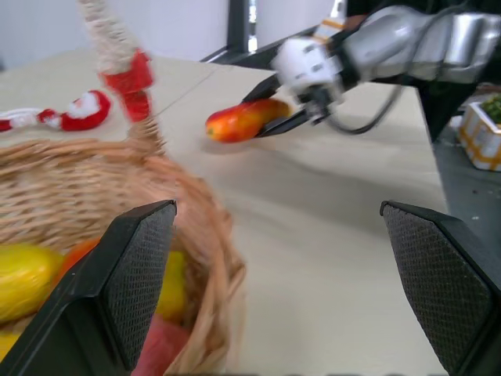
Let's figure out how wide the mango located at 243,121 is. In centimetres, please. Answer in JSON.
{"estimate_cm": 4.3}
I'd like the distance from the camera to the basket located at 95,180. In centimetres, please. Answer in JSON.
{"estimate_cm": 21.1}
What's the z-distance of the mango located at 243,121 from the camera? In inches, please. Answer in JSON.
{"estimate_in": 13.9}
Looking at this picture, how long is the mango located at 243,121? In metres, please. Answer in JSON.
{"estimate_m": 0.108}
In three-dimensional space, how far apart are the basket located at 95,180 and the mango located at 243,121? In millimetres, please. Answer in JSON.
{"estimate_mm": 188}
